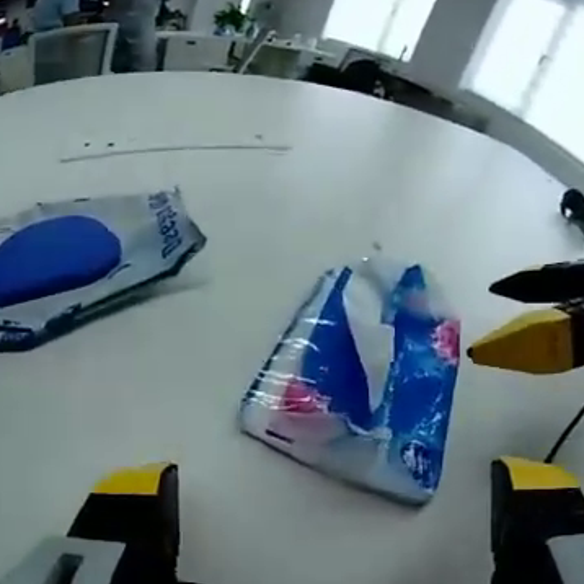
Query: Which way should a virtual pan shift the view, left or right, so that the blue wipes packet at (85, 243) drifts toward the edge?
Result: Right.
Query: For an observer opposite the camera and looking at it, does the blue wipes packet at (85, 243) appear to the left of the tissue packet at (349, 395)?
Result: No.
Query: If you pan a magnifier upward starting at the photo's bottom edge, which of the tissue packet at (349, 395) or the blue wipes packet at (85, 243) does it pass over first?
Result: The tissue packet.
